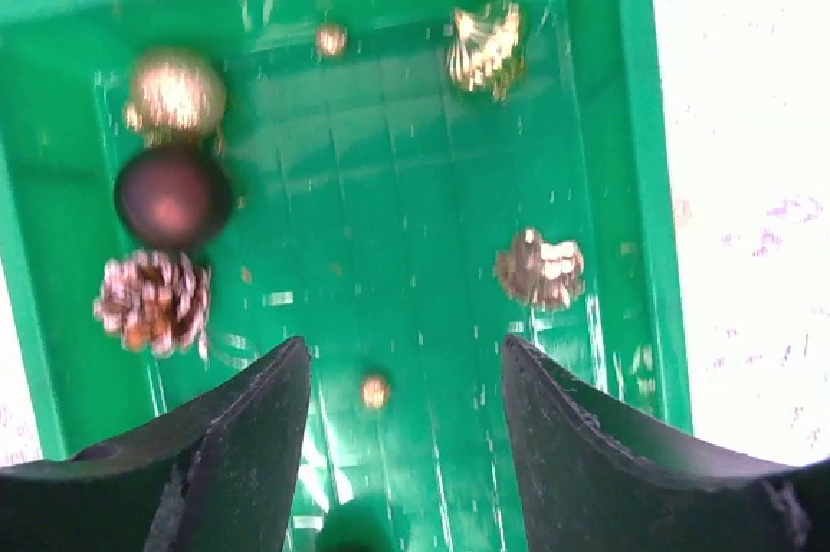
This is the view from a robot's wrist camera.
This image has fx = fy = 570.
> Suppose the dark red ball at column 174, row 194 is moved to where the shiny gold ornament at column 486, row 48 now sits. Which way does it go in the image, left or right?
right
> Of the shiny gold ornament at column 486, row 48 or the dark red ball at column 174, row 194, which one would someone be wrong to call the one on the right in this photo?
the dark red ball
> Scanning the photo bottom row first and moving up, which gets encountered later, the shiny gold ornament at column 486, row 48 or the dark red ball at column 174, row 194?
the shiny gold ornament
